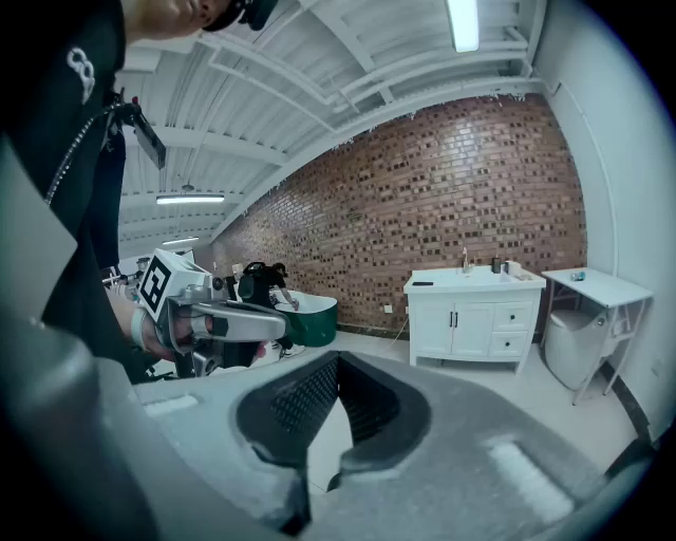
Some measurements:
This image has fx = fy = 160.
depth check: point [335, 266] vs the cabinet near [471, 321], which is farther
point [335, 266]
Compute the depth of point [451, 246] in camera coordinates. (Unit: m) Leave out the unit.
1.30
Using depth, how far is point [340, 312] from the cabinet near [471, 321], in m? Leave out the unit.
1.59
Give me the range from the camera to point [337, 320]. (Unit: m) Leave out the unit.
2.26
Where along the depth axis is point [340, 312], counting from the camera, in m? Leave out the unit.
2.20
